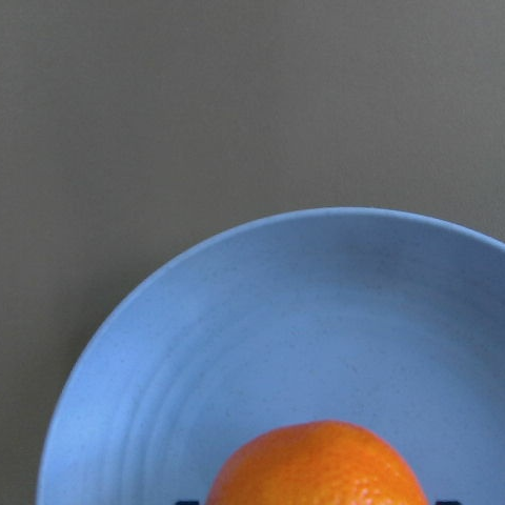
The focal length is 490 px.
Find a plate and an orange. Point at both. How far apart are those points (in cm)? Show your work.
Plate: at (356, 316), depth ~ 18.8 cm
Orange: at (316, 463), depth ~ 13.5 cm
Offset in the image plane ~ 3.9 cm
Depth offset = 18.8 - 13.5 = 5.3 cm
Distance = sqrt(offset in the image plane**2 + depth offset**2) = sqrt(3.9**2 + 5.3**2) = 6.6 cm
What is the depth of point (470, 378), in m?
0.180
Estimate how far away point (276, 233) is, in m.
0.172
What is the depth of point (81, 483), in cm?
17.8
